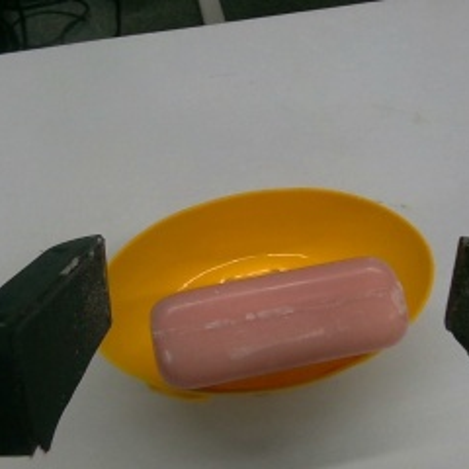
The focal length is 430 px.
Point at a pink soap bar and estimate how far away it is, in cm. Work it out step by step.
Position in the image: (280, 321)
Endpoints: (156, 347), (402, 295)
Apparent span = √((402 − 156)² + (347 − 295)²) = 251 px
Real span ≈ 7.4 cm
Distance = focal length × real span ÷ apparent span = 430 × 7.4 ÷ 251 = 12.7 cm
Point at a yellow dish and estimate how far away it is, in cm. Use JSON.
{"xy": [255, 233], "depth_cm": 18.1}
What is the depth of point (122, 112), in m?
0.271
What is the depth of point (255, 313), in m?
0.124
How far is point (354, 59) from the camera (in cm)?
29.6
